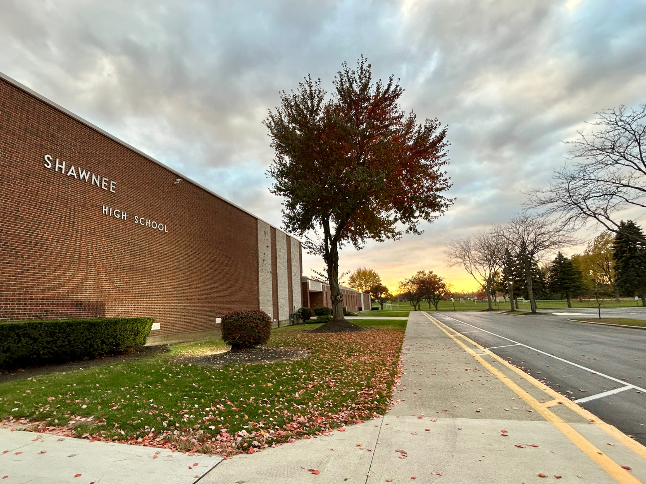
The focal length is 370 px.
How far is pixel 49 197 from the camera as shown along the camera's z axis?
10.2 meters

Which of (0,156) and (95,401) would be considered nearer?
(95,401)

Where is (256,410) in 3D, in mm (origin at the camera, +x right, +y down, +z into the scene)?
(-923, 2329, 5025)

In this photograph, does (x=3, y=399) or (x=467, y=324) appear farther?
(x=467, y=324)

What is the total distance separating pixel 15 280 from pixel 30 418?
6236mm

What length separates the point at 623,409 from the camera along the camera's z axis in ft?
17.8

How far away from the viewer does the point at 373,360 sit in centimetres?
971

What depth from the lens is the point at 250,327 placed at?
1031 centimetres

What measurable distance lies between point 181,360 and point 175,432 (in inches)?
203

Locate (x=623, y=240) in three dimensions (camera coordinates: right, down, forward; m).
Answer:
(37.45, -0.15, 48.66)

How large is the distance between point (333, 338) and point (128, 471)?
40.5ft

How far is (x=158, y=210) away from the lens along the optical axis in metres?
14.9

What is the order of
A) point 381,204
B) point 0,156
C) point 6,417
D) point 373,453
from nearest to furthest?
1. point 373,453
2. point 6,417
3. point 0,156
4. point 381,204

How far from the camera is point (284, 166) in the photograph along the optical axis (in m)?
21.1

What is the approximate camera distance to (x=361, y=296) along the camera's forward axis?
7951 centimetres

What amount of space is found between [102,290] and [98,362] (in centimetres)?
353

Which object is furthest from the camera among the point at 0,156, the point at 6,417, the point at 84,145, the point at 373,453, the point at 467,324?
the point at 467,324

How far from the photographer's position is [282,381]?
6867mm

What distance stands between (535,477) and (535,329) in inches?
723

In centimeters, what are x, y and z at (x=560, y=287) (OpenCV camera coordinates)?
(3820, 729, 6224)

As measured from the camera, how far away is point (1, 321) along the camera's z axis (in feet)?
27.0

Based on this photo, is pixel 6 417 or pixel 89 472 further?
pixel 6 417

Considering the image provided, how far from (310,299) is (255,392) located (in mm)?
46189
